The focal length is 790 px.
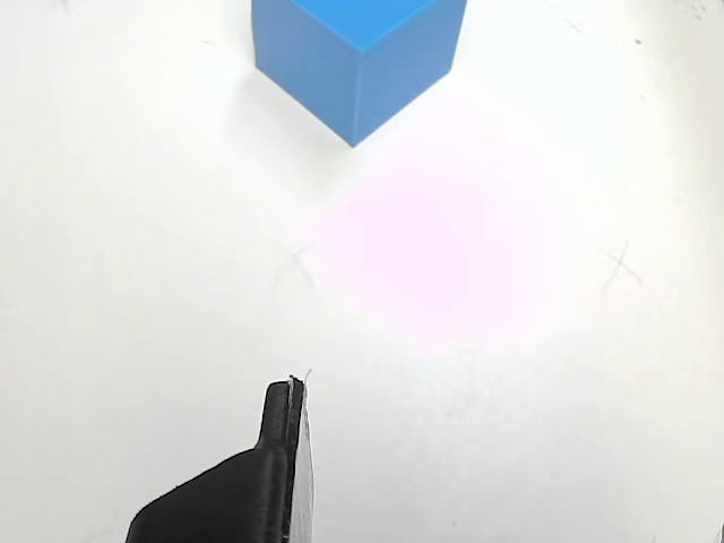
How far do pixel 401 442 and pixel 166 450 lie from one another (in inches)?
2.65

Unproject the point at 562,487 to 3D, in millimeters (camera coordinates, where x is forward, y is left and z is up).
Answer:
(217, -53, -63)

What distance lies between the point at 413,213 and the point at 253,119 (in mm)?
63

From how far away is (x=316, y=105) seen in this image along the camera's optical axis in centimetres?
25.3

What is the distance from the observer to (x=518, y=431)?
22.3cm

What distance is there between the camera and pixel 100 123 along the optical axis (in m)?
0.25

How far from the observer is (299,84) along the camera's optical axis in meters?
0.25

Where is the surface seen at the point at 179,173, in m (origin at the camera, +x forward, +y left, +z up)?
(0.246, 0.066, 0.033)

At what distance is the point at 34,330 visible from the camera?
0.720 feet

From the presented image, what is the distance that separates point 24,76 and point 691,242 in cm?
25.4

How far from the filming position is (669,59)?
0.952 feet

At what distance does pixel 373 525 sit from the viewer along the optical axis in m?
0.21

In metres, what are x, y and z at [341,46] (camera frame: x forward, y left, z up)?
(0.216, 0.012, 0.066)

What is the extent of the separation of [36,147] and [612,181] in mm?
203

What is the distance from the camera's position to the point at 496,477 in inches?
8.53

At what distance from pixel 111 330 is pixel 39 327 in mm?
25

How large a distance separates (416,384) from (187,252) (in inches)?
3.17

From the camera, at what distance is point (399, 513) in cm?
21.0
